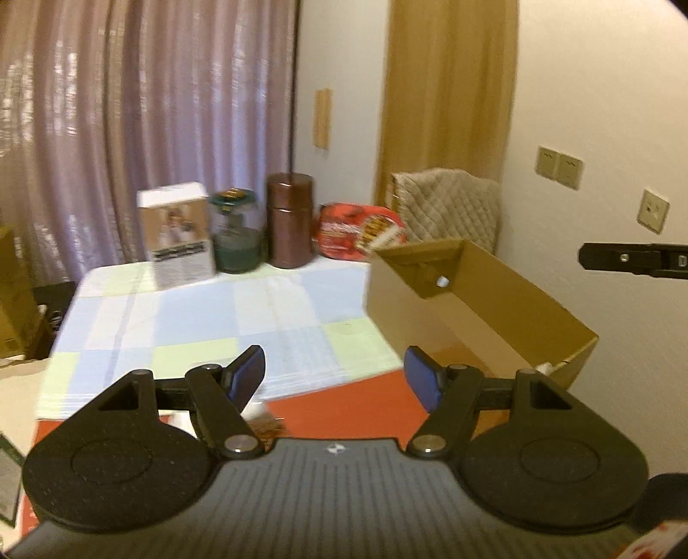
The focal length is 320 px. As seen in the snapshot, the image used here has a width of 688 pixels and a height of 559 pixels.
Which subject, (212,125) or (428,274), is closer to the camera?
(428,274)

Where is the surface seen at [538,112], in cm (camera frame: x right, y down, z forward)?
(63.7, -51.0, 77.6)

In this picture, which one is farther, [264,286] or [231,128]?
[231,128]

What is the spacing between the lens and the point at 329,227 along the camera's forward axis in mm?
736

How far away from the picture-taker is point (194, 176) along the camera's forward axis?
1349mm

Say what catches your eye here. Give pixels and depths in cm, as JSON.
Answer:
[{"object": "open cardboard box", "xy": [494, 297], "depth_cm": 54.6}, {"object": "white carton", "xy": [176, 234], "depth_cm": 56.3}, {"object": "red food package", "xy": [360, 232], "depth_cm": 73.4}, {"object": "red mat", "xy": [356, 404], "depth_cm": 41.2}, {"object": "brown canister", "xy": [288, 219], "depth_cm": 66.3}, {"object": "green jar", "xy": [237, 237], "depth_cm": 63.8}]

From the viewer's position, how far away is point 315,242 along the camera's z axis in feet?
2.566

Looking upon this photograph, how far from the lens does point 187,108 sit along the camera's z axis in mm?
1187

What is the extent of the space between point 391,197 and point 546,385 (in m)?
0.785

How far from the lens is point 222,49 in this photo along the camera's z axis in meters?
1.107

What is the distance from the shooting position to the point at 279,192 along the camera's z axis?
0.636 meters

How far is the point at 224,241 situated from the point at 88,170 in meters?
1.119

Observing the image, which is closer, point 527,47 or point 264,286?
point 264,286

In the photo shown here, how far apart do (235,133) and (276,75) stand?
344 millimetres

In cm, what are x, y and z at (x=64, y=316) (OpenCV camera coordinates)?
(-124.9, 19.3, 107.3)

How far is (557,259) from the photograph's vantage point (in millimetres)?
832

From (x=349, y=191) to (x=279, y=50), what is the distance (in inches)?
34.11

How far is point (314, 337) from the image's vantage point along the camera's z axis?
1.728 ft
